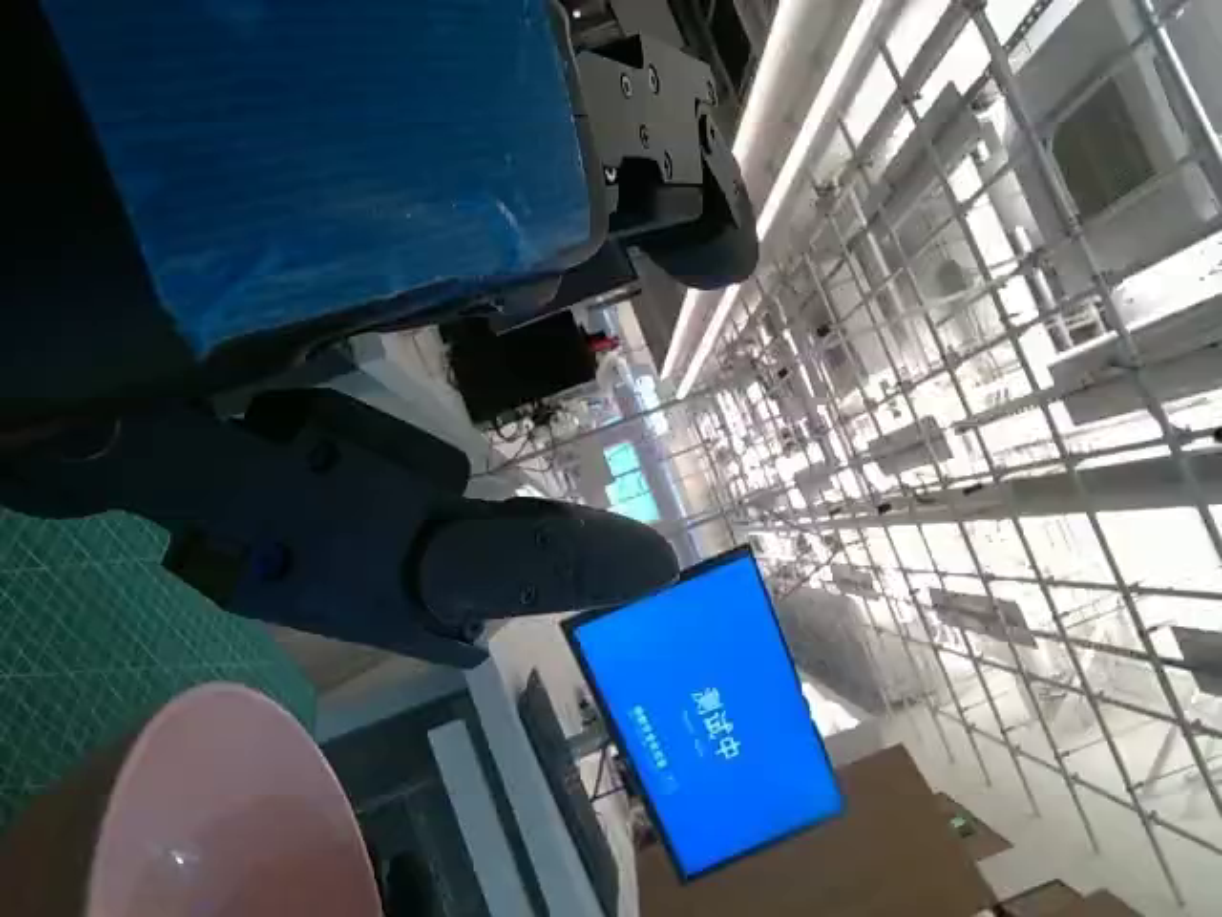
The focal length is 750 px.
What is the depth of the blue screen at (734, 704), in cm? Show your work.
True size: about 34.0 cm
Opposite edges: (624, 752), (796, 678)
Size in pixels = sqrt((796 - 624)^2 + (752 - 678)^2) = 187 px
Distance from the camera = focal length * true size / size in pixels = 750 * 34.0 / 187 = 136.4 cm
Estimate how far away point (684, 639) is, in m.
1.332
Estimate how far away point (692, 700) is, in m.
1.341
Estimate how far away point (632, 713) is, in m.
1.325
